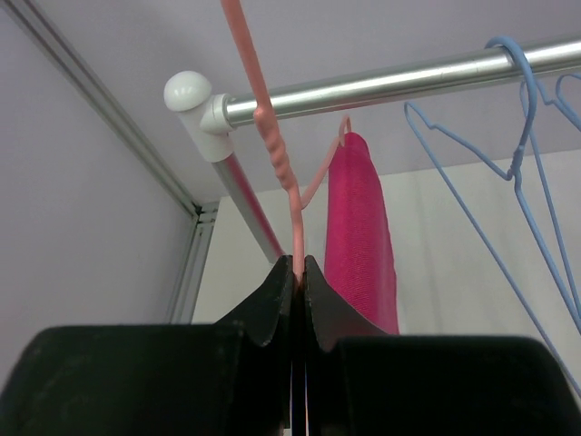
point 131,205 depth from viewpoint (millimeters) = 695
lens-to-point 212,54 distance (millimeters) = 571
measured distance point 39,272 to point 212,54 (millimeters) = 422
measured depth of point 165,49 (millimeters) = 571
